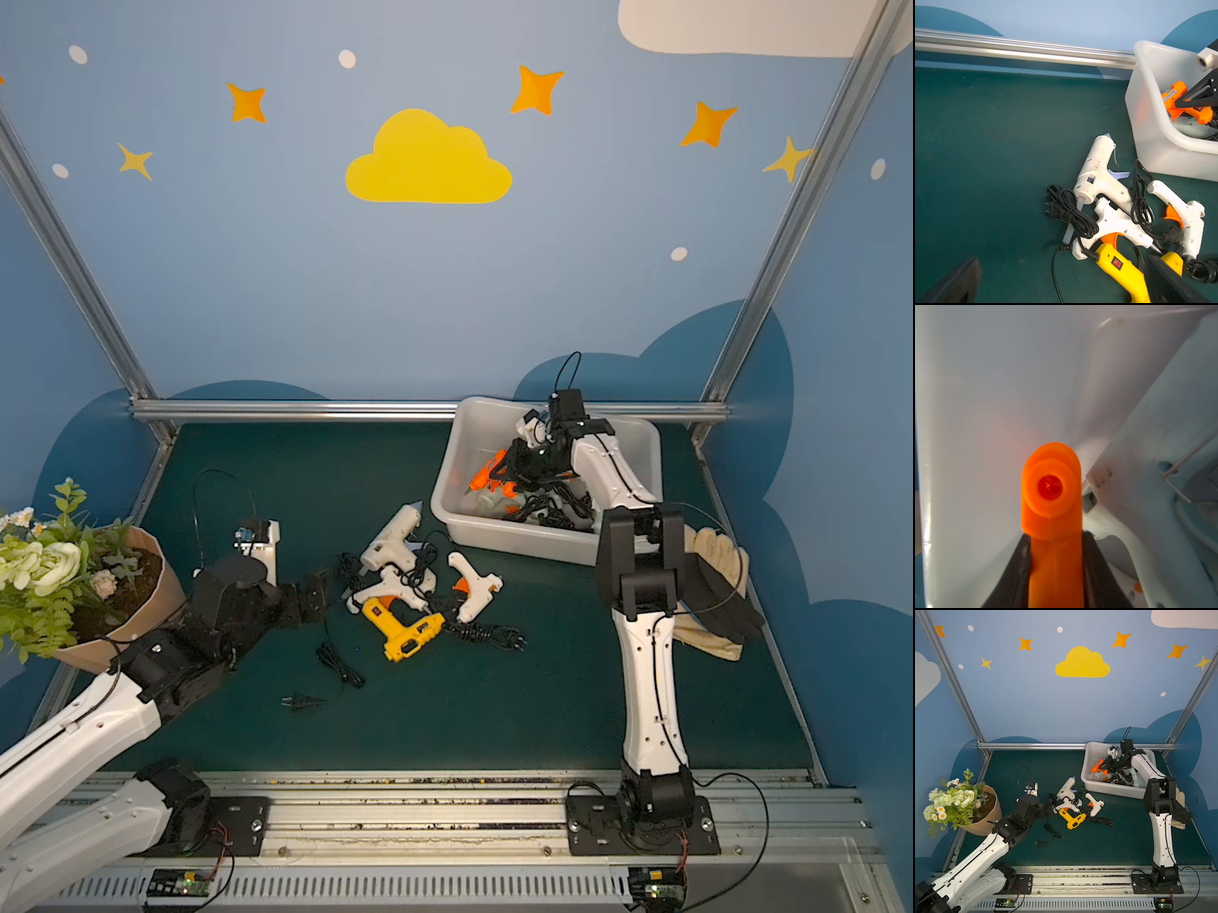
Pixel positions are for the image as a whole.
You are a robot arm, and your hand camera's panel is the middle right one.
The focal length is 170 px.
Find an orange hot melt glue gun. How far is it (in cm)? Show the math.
Location: (1051, 488)
Edge pixels: (1022, 526), (1082, 524)
Apparent size = sqrt((1082 - 1022)^2 + (526 - 524)^2) = 60 px
Actual size: about 2.5 cm
Distance from the camera = focal length * actual size / apparent size = 170 * 2.5 / 60 = 7.1 cm
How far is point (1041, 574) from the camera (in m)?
0.066
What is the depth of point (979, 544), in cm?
15.0
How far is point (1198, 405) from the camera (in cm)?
6.3
